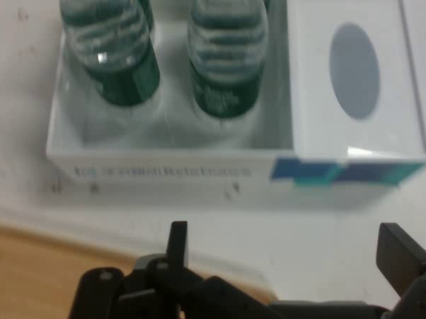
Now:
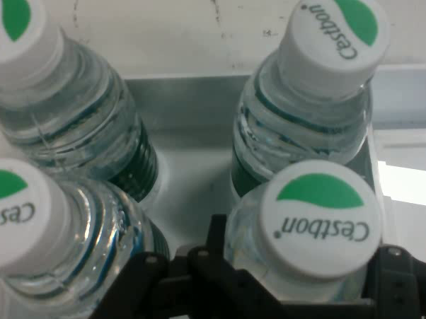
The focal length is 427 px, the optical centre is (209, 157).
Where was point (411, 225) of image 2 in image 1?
[308, 45]
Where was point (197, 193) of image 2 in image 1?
[179, 51]
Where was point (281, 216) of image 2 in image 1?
out of view
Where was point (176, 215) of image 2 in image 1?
[163, 65]
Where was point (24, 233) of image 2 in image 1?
out of view
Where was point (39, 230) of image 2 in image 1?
out of view
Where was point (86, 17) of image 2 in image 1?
out of view
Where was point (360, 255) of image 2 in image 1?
out of view
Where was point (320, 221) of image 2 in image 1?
out of view
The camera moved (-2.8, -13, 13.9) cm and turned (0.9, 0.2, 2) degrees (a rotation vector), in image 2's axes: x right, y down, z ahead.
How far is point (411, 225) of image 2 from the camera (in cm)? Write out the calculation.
In image 1: (308, 45)
Lens distortion: small
Without the rotation = (308, 45) rotated by (-0.9, -0.2, -2) degrees = (302, 49)
Shift in y = 49 - 225 = -176 px
Pixels from centre = 49 - 157 = -108 px
Depth = (focal length × move down - pixels from centre × move ahead) / shift = (427 × (-13) - (-108) × 13.9) / (-176) = (-5551 - (-1501.2)) / (-176) = -4049.8 / (-176) = 23.0 cm
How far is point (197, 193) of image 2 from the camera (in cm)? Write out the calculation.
In image 1: (179, 51)
Lens distortion: small
Without the rotation = (179, 51) rotated by (-0.9, -0.2, -2) degrees = (174, 59)
Shift in y = 59 - 193 = -134 px
Pixels from centre = 59 - 157 = -98 px
Depth = (focal length × move down - pixels from centre × move ahead) / shift = (427 × (-13) - (-98) × 13.9) / (-134) = (-5551 - (-1362.2)) / (-134) = -4188.8 / (-134) = 31.3 cm
